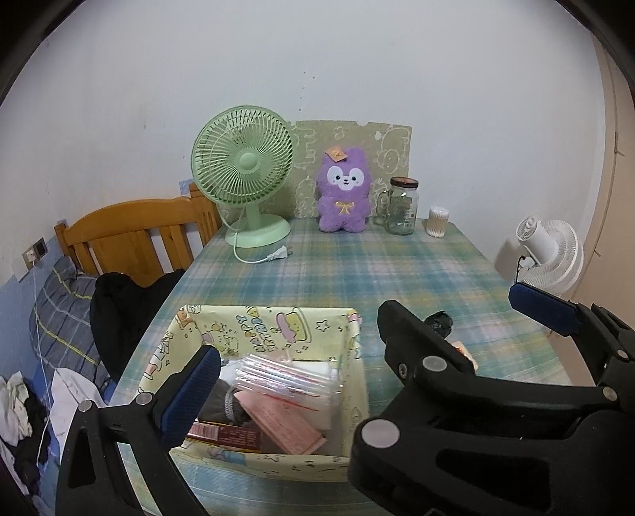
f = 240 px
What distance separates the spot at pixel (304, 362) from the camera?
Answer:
Approx. 27.2 cm
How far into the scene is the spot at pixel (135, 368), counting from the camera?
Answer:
Approx. 27.2 cm
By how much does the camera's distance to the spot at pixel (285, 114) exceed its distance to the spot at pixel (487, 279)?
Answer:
Approx. 9.4 cm
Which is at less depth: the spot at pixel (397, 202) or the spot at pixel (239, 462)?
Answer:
The spot at pixel (239, 462)
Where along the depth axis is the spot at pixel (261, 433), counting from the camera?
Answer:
Approx. 18.1 cm
